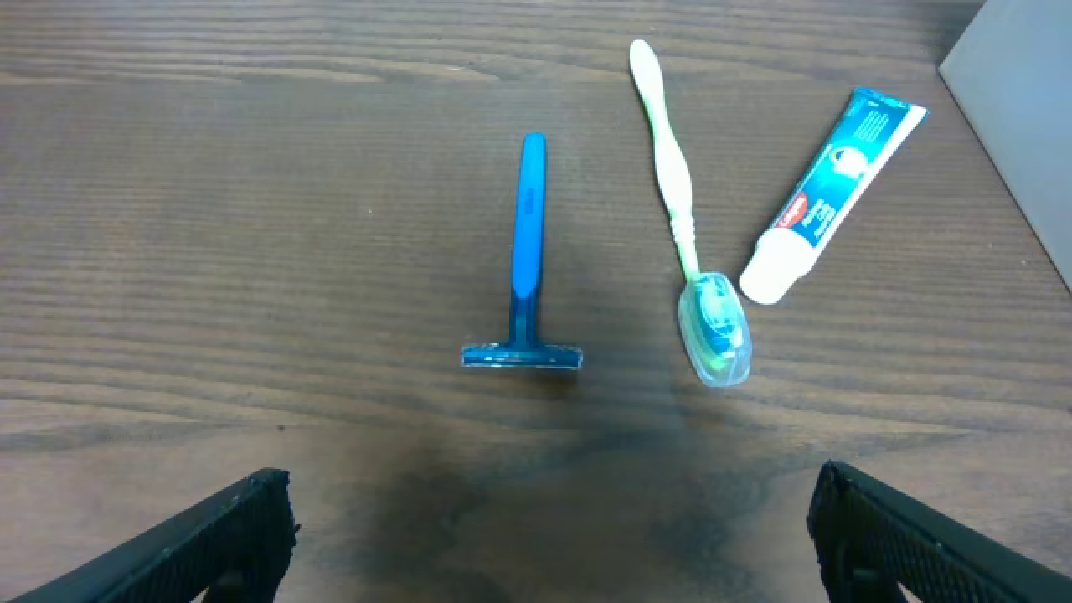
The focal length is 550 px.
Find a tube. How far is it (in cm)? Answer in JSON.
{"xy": [880, 119], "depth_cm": 24.0}
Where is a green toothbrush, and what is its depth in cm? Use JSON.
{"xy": [712, 320], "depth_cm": 18.4}
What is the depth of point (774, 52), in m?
0.28
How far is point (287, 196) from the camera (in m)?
0.24
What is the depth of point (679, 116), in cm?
26.3
